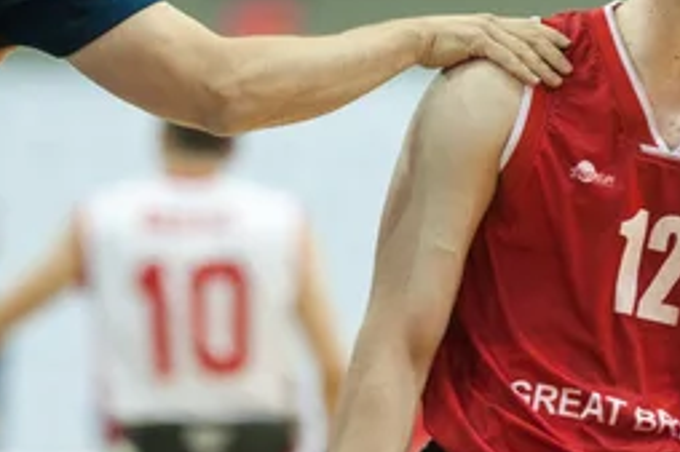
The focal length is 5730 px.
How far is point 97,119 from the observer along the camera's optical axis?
26.9 m

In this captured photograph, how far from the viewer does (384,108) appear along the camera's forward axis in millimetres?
26698

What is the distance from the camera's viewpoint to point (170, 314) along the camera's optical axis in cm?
1483

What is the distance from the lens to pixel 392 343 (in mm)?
7502

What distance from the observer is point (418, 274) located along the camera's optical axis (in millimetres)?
7524

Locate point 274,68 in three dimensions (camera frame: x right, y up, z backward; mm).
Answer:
(-85, 205, -7429)

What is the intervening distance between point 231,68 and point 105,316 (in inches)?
300

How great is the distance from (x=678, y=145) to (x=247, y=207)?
7.29 metres

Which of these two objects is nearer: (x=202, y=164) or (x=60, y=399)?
(x=202, y=164)

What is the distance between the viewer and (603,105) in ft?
25.1

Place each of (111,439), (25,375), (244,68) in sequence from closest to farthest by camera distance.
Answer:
(244,68), (111,439), (25,375)

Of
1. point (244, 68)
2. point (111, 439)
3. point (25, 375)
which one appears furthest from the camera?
point (25, 375)

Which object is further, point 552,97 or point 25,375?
point 25,375

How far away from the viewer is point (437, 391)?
7.78 m

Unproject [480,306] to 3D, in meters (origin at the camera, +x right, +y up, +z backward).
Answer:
(0.19, -0.11, -7.75)

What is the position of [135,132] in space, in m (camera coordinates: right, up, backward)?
(-0.96, 0.44, -26.96)

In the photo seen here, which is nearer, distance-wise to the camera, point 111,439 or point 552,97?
point 552,97

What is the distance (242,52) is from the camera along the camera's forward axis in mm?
7398

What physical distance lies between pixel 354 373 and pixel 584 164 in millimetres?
417

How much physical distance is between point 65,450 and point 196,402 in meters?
11.9

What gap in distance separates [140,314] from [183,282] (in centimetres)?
15

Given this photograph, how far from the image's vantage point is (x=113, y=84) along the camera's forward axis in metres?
7.27

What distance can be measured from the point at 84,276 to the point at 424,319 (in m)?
7.47
